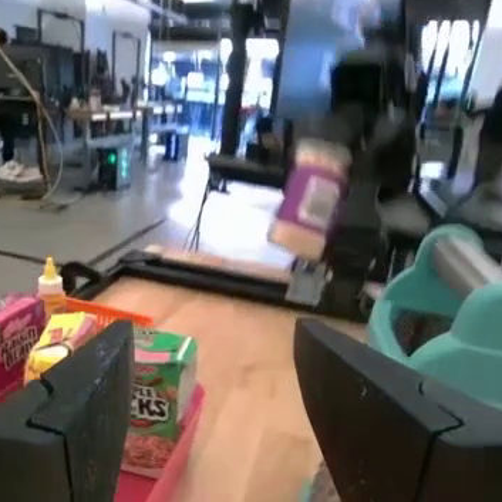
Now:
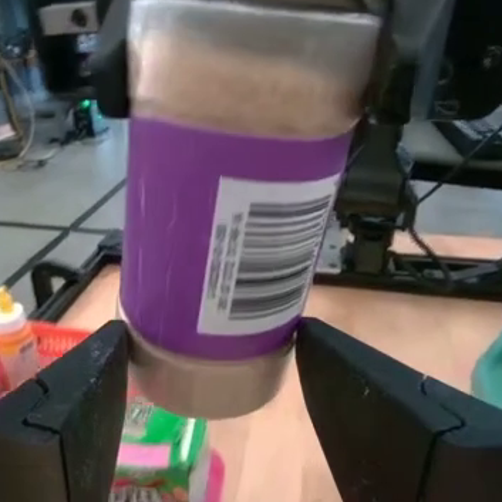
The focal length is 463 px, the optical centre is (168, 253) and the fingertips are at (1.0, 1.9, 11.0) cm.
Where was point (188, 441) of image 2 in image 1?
[183, 350]
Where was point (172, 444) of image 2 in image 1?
[171, 350]
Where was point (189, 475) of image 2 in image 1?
[181, 373]
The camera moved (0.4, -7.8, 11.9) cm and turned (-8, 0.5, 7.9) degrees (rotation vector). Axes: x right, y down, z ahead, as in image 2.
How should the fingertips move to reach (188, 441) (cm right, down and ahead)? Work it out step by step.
Match in image 1: (183, 350)
Lens distortion: small
With the camera's turn undone = (183, 350) rotated by (8, -0.5, -7.9) degrees = (187, 282)
Parallax in y = 282 − 441 = -159 px
Pixels from centre = 282 − 253 = 29 px
Depth = (focal length × move down − pixels from centre × move ahead) ÷ parallax = (463 × (-7.8) − 29 × 11.9) ÷ (-159) = (-3611.4 − 345.1) ÷ (-159) = -3956.5 ÷ (-159) = 24.9 cm
Right of the camera = (x − centre x) × depth ÷ focal length = (188 − 168) × 24.9 ÷ 463 = 1.1 cm
Down from the camera = (y − centre y) × depth ÷ focal length = (441 − 253) × 24.9 ÷ 463 = 10.1 cm
From the fingertips = (right, down, depth) − fingertips = (1.1, 10.1, 24.9) − (1.0, 1.9, 11.0) = (0.1, 8.2, 13.9) cm
Between the fingers? no
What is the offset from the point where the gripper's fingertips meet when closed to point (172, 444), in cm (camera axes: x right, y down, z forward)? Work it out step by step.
Match in image 1: (171, 350)
Lens distortion: small
With the camera's turn undone = (171, 350) rotated by (8, -0.5, -7.9) degrees = (176, 283)
Parallax in y = 283 − 444 = -161 px
Pixels from centre = 283 − 253 = 30 px
Depth = (focal length × move down − pixels from centre × move ahead) ÷ parallax = (463 × (-7.8) − 30 × 11.9) ÷ (-161) = (-3611.4 − 357) ÷ (-161) = -3968.4 ÷ (-161) = 24.6 cm
Right of the camera = (x − centre x) × depth ÷ focal length = (172 − 168) × 24.6 ÷ 463 = 0.2 cm
Down from the camera = (y − centre y) × depth ÷ focal length = (444 − 253) × 24.6 ÷ 463 = 10.1 cm
From the fingertips = (right, down, depth) − fingertips = (0.2, 10.1, 24.6) − (1.0, 1.9, 11.0) = (-0.8, 8.2, 13.6) cm
Between the fingers? no
